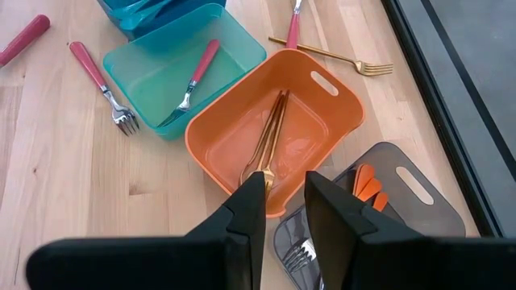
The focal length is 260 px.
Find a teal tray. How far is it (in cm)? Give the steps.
Pixel: (151, 65)
Endpoints: (133, 105), (230, 15)
Size in pixels = √((230 - 133)² + (105 - 15)²) = 132 px
True size ≈ 19.0 cm
Distance from the camera = focal length × true size / size in pixels = 260 × 19.0 / 132 = 37.4 cm
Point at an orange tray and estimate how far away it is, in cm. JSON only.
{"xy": [323, 115], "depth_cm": 39.1}
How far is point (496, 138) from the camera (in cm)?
152.9
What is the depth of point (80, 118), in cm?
35.5
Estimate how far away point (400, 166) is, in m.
0.323
